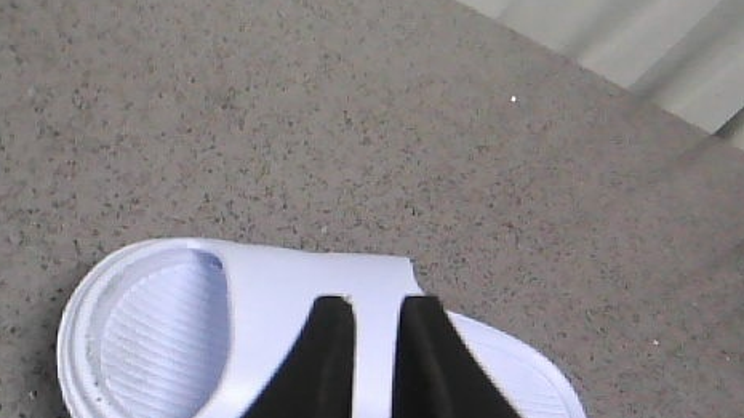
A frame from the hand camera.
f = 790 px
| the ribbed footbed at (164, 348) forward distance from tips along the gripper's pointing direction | 13.5 cm |
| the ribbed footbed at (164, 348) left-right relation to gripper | left |
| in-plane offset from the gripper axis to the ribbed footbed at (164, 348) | left 7.3 cm, then down 9.6 cm |
